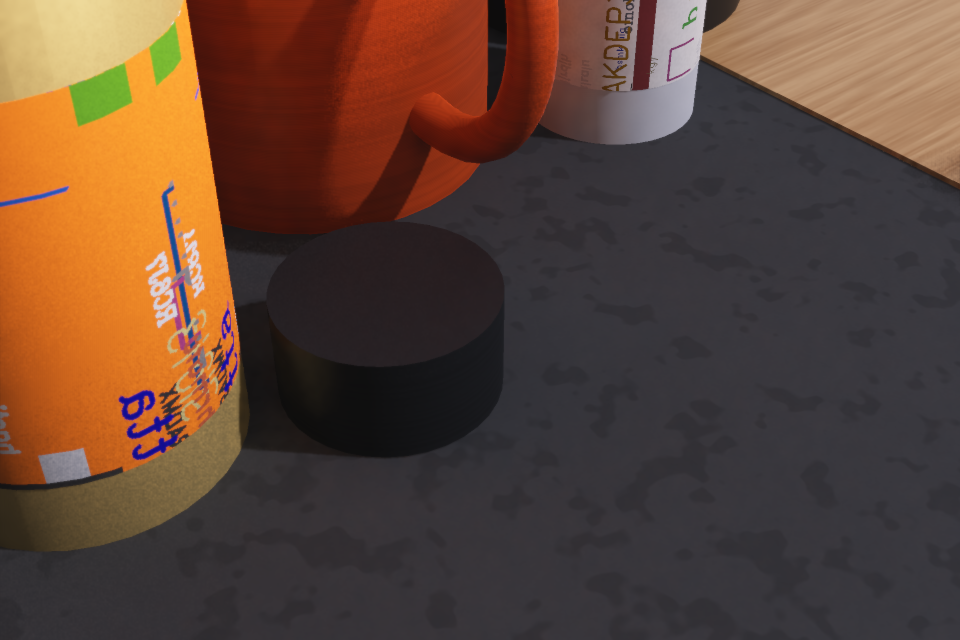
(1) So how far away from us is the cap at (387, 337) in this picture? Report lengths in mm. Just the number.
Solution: 219
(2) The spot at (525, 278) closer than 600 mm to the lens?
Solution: yes
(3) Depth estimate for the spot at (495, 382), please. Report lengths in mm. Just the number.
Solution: 233
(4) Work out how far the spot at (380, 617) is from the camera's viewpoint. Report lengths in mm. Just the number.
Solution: 199
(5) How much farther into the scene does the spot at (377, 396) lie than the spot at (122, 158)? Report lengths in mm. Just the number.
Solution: 43
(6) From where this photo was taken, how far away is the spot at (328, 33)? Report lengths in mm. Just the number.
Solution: 252
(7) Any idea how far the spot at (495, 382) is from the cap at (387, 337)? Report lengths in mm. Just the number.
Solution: 25
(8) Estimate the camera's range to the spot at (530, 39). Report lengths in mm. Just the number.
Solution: 233
